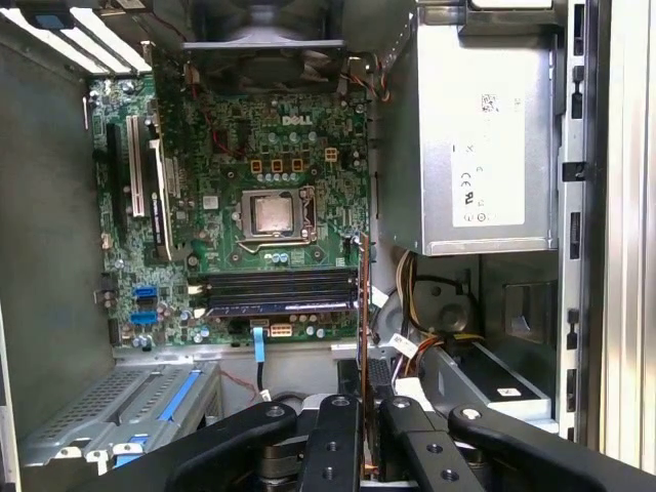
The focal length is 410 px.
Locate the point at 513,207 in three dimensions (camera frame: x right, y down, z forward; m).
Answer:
(0.108, -0.025, 0.235)

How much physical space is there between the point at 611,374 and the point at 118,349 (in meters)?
0.391

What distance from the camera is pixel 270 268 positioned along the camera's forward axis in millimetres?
375

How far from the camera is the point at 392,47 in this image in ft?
0.915

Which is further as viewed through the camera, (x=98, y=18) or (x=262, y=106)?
(x=262, y=106)

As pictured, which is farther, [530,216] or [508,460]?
[530,216]

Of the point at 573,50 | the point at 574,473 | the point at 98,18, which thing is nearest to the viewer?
the point at 574,473

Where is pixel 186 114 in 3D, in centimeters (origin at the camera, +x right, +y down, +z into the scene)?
(-12.4, -11.8, 35.0)

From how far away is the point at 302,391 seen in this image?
40.6 cm

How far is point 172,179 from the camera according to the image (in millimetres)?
305

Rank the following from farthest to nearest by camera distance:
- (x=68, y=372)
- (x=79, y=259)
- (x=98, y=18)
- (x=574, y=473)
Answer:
(x=79, y=259), (x=68, y=372), (x=98, y=18), (x=574, y=473)

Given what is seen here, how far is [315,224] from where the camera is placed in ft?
1.214

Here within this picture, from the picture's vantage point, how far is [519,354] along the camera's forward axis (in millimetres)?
294

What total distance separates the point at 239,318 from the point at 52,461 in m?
0.172

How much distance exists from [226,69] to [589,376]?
29.0 centimetres

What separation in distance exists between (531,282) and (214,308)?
0.257 meters

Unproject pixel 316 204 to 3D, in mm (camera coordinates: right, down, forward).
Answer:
(-11, -42, 369)

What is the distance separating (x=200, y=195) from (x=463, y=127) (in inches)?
9.37

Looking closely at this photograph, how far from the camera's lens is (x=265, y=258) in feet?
1.228

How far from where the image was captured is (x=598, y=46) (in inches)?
8.47

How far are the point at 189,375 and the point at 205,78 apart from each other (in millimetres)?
246

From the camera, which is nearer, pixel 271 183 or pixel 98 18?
pixel 98 18

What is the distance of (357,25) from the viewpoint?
0.814 feet
